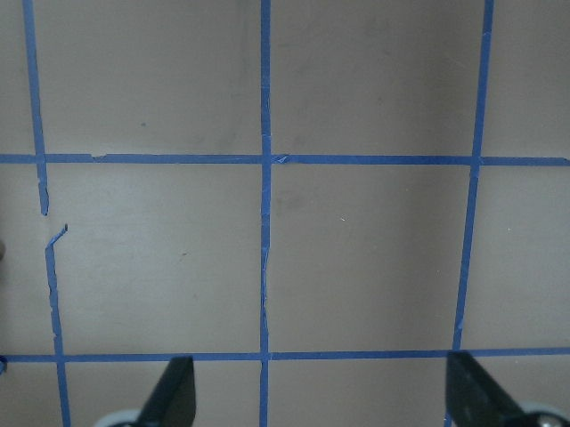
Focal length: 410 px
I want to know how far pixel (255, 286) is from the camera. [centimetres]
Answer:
48.3 centimetres
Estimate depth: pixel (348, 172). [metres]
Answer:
0.464 metres
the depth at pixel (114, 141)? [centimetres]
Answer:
44.5 centimetres
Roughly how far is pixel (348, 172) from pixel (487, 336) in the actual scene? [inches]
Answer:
10.7 inches
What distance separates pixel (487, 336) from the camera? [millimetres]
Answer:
509 millimetres
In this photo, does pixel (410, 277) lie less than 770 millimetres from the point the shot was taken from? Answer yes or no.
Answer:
Yes
